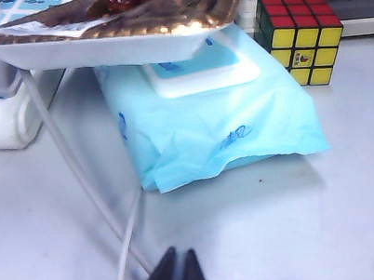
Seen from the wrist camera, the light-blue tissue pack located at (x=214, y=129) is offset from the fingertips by 0.4 centimetres right.
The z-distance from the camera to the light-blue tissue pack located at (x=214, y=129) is 24.7 centimetres.
